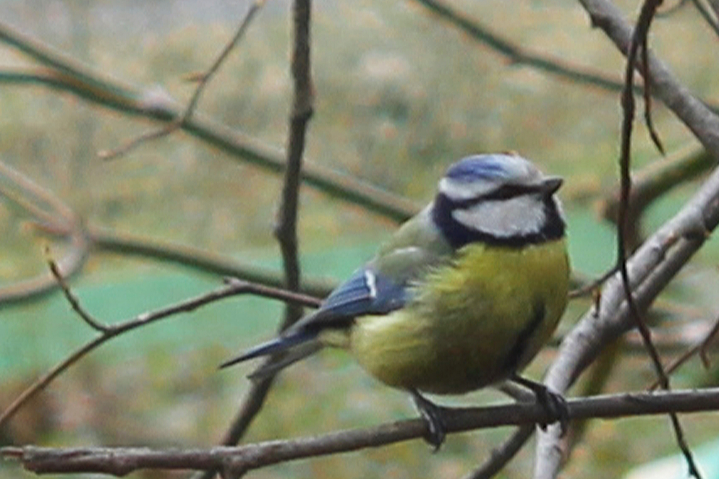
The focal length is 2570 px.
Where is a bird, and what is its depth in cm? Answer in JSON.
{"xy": [451, 291], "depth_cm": 75.1}
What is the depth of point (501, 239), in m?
0.758
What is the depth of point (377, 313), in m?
0.753
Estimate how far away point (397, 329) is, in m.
0.745
